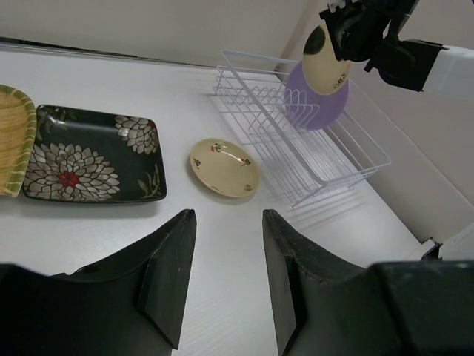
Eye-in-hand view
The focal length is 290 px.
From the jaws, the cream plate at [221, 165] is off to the left as seen in the photo.
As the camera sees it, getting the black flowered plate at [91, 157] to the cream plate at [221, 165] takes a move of 20.0 cm right, 0.4 cm down and 13.2 cm forward.
